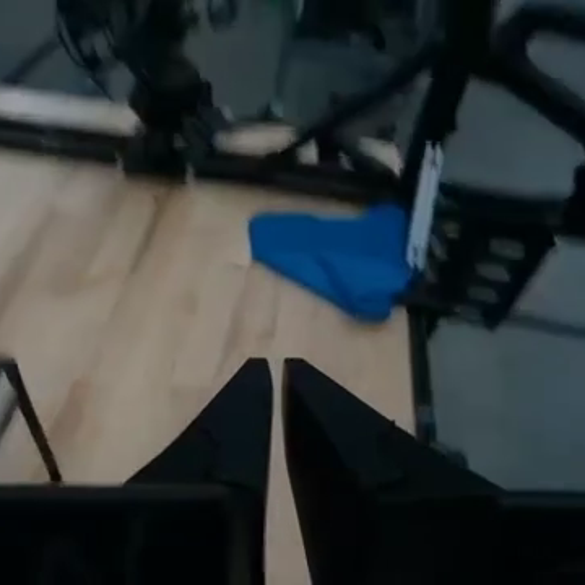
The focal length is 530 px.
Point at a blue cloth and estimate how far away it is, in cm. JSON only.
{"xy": [340, 254], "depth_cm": 66.0}
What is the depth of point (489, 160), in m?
2.248
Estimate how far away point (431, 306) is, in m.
0.620
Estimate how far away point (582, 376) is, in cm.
176.4
